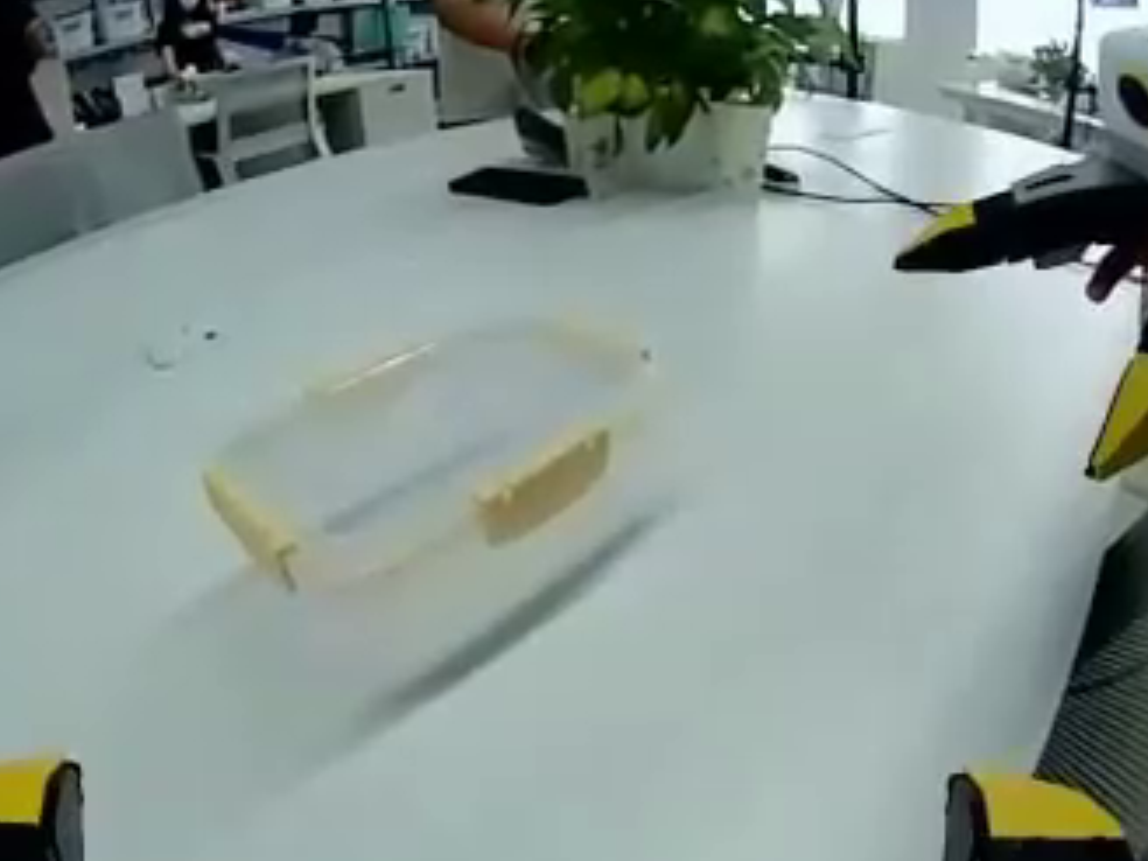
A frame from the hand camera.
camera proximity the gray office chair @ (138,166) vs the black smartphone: The black smartphone
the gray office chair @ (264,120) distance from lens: 293.0cm
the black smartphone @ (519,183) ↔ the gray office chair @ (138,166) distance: 64.4cm
